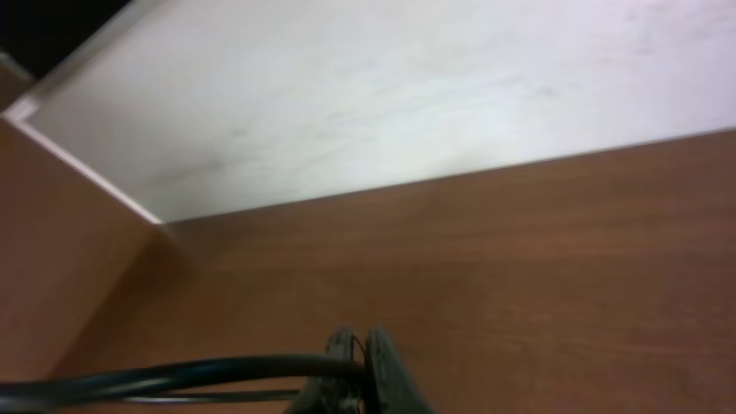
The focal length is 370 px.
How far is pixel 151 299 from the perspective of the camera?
756 mm

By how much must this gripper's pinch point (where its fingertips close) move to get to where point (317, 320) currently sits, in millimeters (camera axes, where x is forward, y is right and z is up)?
(402, -62, -117)

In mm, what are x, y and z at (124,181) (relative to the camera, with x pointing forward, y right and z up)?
(862, -559, 59)

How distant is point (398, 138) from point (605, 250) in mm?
286

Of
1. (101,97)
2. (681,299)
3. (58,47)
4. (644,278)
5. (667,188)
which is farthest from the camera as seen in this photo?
(58,47)

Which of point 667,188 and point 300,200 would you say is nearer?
point 667,188

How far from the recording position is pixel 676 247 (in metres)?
0.338

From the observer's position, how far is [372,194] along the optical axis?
0.617 meters

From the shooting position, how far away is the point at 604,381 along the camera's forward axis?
0.300 m

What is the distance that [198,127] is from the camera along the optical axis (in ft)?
2.089

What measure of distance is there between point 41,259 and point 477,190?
88.4cm

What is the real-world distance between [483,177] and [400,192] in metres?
0.130

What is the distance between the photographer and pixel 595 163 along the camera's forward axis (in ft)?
1.448

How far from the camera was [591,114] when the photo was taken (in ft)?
1.369

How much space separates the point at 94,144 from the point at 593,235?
906 millimetres

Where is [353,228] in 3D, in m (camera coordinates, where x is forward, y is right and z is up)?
(0.585, -0.018, -0.034)

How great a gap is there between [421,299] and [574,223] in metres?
0.189

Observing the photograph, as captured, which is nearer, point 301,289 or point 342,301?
point 342,301

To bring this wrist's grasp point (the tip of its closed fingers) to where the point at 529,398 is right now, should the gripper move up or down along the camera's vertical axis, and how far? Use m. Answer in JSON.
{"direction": "down", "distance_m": 0.130}

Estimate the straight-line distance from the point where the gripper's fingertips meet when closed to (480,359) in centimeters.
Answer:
30.9

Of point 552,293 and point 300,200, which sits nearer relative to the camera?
point 552,293

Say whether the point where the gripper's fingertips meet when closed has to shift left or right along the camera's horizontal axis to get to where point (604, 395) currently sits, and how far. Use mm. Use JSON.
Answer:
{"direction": "right", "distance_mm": 191}

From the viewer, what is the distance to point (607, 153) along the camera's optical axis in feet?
1.449

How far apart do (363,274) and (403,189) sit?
0.155 metres

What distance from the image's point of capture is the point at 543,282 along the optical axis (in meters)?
0.379

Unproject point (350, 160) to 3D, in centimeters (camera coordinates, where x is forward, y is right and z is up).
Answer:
(59.1, -2.3, 7.3)

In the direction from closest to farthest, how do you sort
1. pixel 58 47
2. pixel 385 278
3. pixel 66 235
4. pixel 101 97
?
1. pixel 385 278
2. pixel 101 97
3. pixel 58 47
4. pixel 66 235
